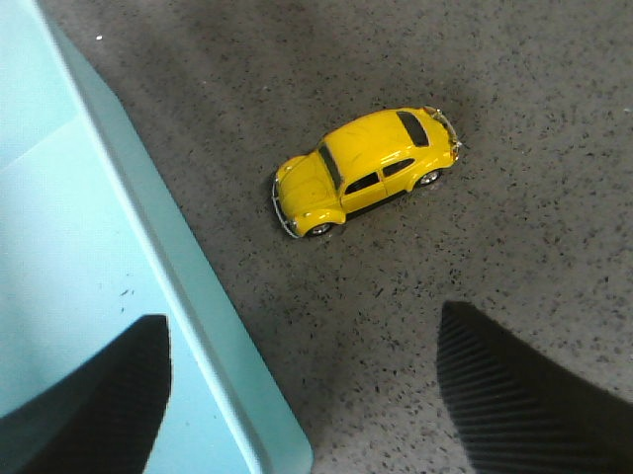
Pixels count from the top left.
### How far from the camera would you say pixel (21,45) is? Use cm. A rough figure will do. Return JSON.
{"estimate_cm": 31}

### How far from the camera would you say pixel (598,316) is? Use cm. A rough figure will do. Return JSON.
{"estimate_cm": 24}

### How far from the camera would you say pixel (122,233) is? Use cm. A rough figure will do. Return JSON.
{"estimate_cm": 32}

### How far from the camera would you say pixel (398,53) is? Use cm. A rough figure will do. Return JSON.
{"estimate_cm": 32}

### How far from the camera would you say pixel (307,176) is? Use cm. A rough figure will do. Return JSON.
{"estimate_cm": 28}

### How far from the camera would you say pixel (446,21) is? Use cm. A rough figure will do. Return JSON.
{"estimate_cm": 32}

